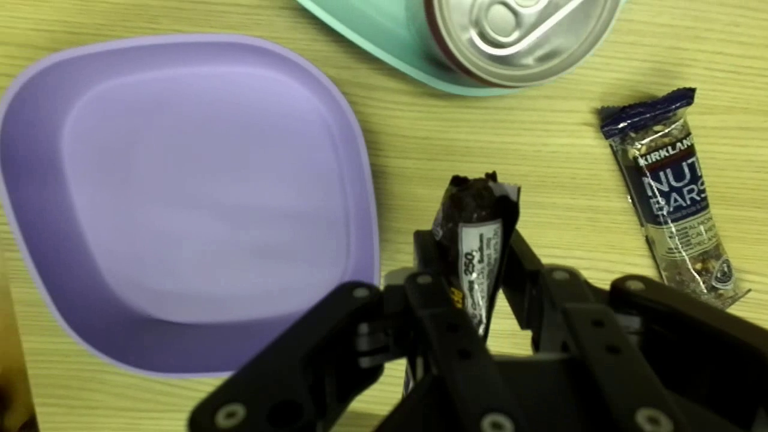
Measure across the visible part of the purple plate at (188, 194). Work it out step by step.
Real span ≈ 18.5 cm
Edge pixels: (11, 226), (371, 182)
Span in pixels = sqrt((371 - 11)^2 + (226 - 182)^2) = 363 px
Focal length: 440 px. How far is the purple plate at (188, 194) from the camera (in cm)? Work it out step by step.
Distance = focal length * real span / span in pixels = 440 * 18.5 / 363 = 22.4 cm
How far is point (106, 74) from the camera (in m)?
0.223
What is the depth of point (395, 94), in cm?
23.3
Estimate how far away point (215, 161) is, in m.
0.241
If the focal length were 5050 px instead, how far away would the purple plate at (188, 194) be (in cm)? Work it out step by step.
Distance = focal length * real span / span in pixels = 5050 * 18.5 / 363 = 257.4 cm
